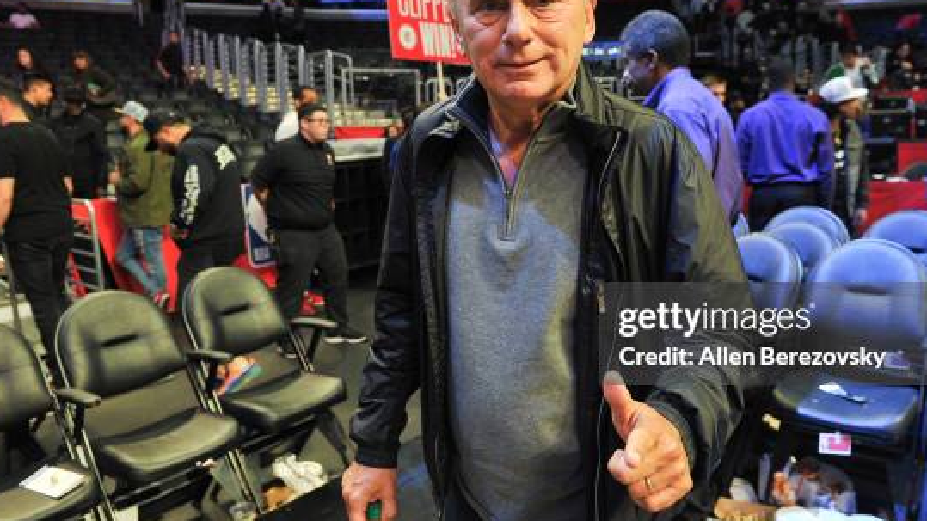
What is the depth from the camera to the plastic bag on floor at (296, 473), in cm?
304.3
